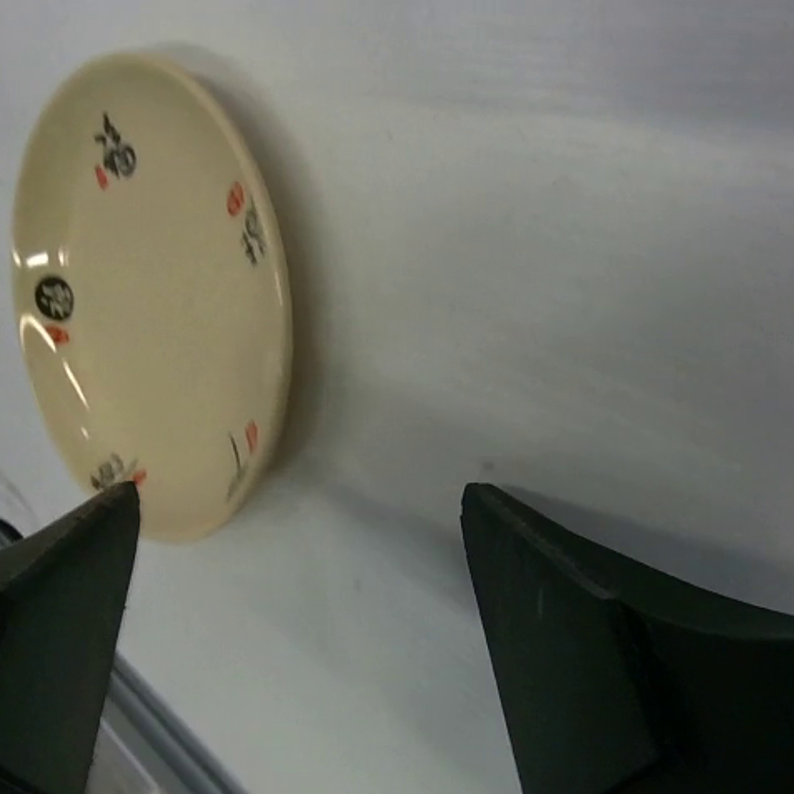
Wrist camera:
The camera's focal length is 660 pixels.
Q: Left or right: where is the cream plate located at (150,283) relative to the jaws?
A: Left, as far as I can tell.
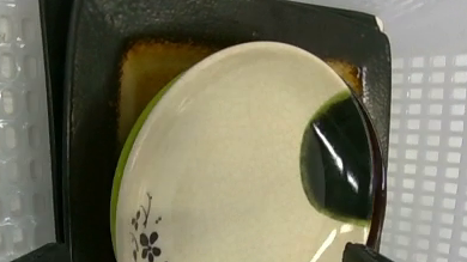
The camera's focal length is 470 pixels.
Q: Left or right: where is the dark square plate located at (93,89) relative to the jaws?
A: Left, as far as I can tell.
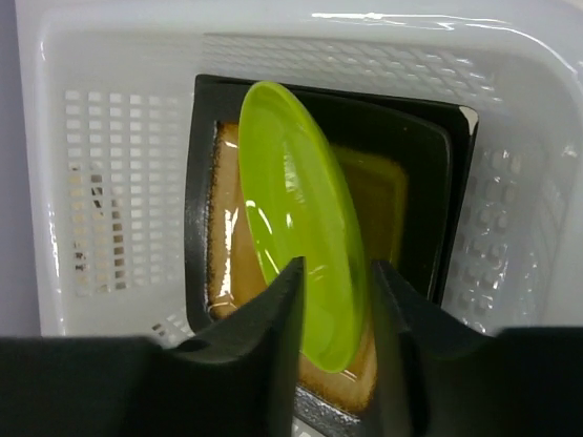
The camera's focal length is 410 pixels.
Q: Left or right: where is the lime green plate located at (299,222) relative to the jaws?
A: Left, as far as I can tell.
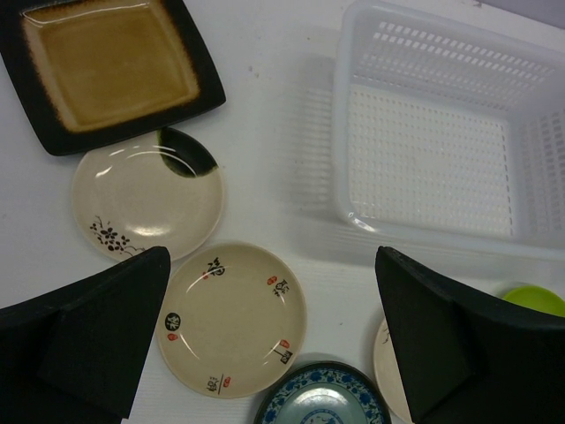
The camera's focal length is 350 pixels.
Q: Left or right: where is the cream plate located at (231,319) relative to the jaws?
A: Left, as far as I can tell.
